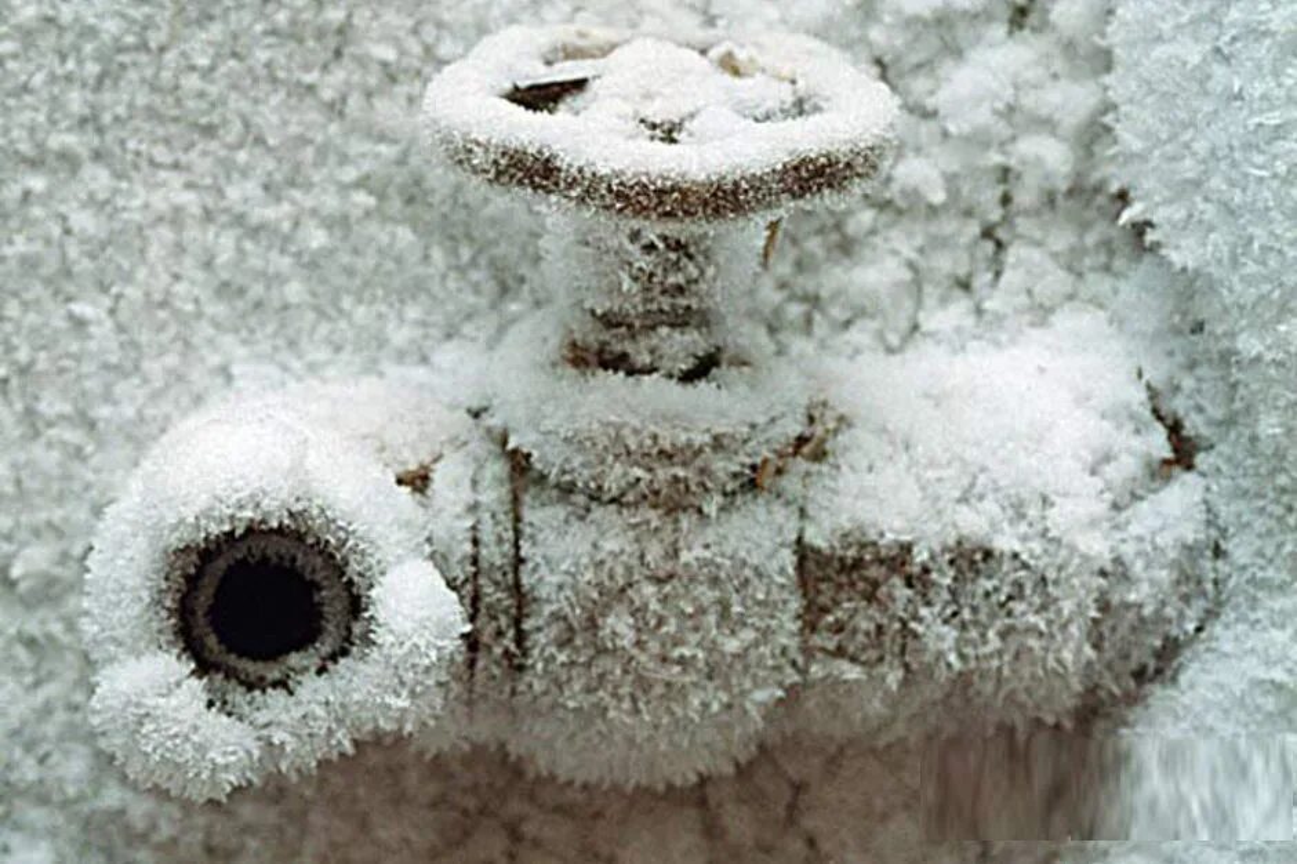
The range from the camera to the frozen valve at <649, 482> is 0.502m.
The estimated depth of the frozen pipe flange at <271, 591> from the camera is 0.494m.
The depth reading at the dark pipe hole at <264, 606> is 0.495m.
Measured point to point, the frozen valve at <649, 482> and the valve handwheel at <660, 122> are 0.059m apart.
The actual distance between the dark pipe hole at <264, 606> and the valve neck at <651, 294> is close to 0.079m.
